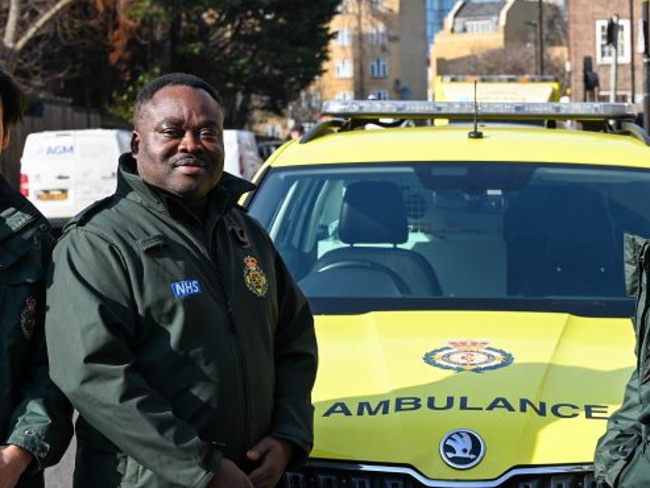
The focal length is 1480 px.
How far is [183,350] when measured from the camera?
332cm

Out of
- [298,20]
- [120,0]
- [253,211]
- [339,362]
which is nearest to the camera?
[339,362]

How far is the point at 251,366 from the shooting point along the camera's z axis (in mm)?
3431

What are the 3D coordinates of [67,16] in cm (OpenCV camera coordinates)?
(-592, -526, 3492)

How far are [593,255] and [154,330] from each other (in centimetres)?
218

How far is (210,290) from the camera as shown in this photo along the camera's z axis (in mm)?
3388

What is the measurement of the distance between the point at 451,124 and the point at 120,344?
144 inches

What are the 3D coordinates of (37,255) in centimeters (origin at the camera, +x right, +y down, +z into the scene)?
(-65, 3, 345)

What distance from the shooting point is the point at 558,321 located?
4588 millimetres

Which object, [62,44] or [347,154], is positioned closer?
[347,154]

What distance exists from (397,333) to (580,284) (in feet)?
2.55

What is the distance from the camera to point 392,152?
5518 mm

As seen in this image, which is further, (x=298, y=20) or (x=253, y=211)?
(x=298, y=20)

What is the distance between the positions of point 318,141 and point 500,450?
227cm

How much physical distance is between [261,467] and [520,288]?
1790 mm

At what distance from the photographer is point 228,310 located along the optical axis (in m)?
3.42

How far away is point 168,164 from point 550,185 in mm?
2254

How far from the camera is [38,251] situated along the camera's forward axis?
3454mm

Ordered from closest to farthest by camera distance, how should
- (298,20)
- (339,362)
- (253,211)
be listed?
(339,362) < (253,211) < (298,20)

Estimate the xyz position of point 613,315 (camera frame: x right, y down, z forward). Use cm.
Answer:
(91, 23, 465)

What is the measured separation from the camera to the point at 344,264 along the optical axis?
520 centimetres

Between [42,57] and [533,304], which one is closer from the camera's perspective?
[533,304]

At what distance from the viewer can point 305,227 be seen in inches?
213
